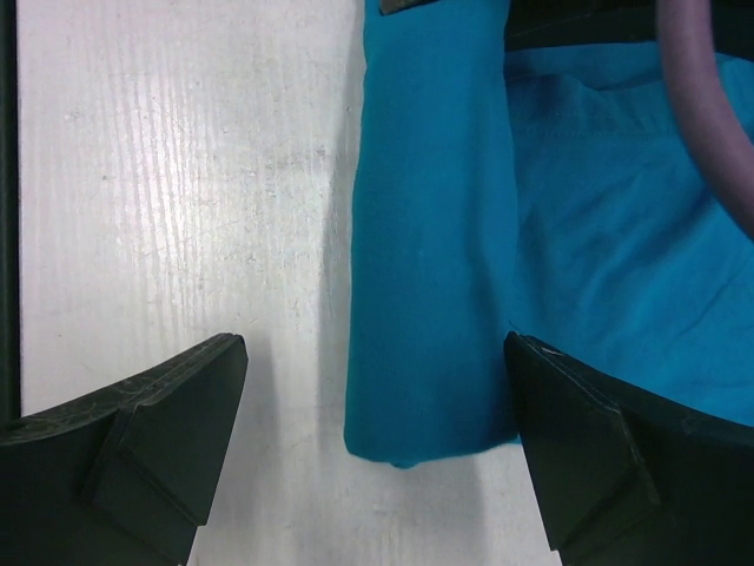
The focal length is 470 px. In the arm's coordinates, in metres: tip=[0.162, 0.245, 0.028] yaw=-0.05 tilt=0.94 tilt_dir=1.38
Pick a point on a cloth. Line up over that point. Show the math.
Cloth: at (533, 199)
Going straight down, the gripper lands at: (365, 339)
Offset right in the picture ≈ 0.071 m
Offset up in the picture ≈ 0.053 m
Picture right, in the arm's axes = (cos(yaw), sin(yaw)) = (cos(-0.05), sin(-0.05)) = (0.999, -0.050)
Picture up, in the arm's axes = (-sin(yaw), cos(yaw)) = (0.050, 0.999)
Move = offset right × picture right + offset up × picture up = 0.071 × (0.999, -0.050) + 0.053 × (0.050, 0.999) = (0.074, 0.049) m
Goal = tip + move = (0.162, 0.245) + (0.074, 0.049) = (0.236, 0.294) m
Distance to move = √(0.074² + 0.049²) = 0.089 m
Lined up already (within 0.02 m)? 0.089 ≥ 0.02, so no
